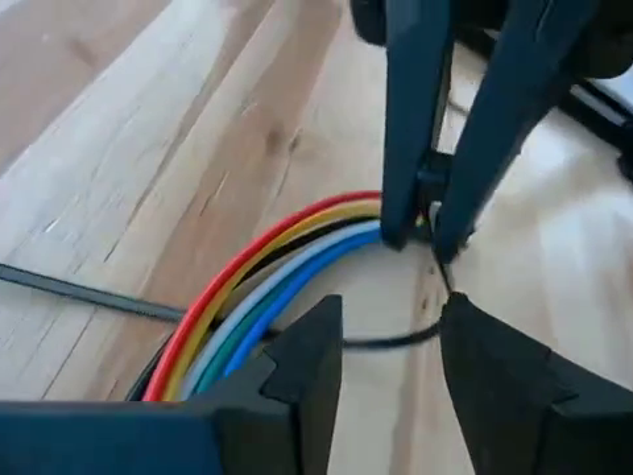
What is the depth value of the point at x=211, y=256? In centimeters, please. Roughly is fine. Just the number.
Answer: 17
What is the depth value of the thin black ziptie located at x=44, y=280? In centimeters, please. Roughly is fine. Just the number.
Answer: 14
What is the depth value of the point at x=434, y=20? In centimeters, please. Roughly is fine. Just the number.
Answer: 8
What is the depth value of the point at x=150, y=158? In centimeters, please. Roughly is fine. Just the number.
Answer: 18
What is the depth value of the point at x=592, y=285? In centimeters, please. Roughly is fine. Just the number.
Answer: 27
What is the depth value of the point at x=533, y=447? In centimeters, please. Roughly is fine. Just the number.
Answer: 6
